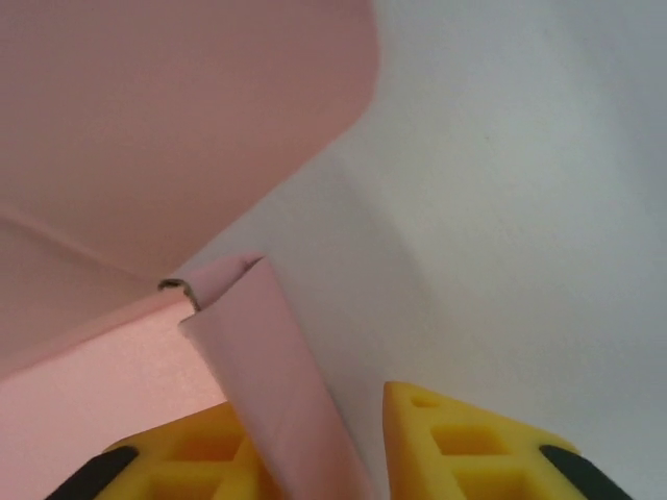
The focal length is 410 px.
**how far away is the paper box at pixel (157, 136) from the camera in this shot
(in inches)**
Somewhere near 3.5 inches.

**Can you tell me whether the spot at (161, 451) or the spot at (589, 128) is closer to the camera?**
Pretty sure it's the spot at (161, 451).

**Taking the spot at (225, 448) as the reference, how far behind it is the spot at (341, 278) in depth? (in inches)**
I'd say 0.8 inches.

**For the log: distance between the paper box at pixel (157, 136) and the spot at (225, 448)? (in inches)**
Roughly 2.5 inches in a straight line.

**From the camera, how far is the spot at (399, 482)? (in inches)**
It's about 3.0 inches away.

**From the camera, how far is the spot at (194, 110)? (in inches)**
About 3.4 inches from the camera.

